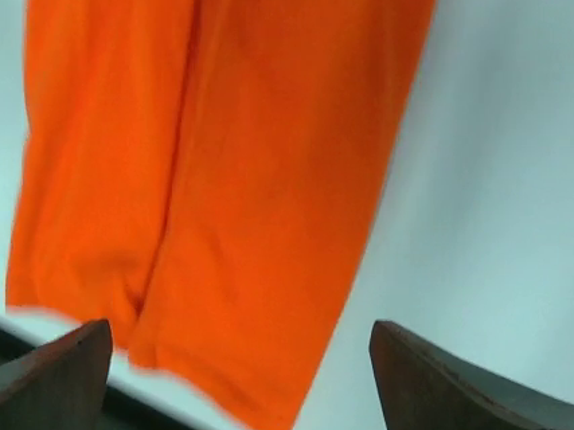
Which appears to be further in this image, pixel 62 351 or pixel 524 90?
pixel 524 90

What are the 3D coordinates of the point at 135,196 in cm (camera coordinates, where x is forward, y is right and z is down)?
(31.4, -9.3, -1.1)

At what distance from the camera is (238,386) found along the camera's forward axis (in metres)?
0.329

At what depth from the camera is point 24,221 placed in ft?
1.097

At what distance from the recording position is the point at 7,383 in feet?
0.276

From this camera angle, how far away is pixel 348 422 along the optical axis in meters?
0.324

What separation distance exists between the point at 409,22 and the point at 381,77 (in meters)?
0.026

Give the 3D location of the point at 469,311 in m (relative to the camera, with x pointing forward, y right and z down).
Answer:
(0.280, 0.095, 0.051)

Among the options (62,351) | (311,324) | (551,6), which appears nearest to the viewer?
(62,351)

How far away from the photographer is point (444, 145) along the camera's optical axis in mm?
260

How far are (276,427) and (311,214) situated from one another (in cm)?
14.6

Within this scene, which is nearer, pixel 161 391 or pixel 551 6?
pixel 551 6

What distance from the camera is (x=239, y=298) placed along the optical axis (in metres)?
0.313

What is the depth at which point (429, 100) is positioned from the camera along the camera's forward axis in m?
0.256

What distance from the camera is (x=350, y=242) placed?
0.936 feet

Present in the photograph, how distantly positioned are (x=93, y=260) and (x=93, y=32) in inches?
5.61

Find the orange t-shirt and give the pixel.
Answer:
(225, 149)

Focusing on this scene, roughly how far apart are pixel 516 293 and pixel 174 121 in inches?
7.87
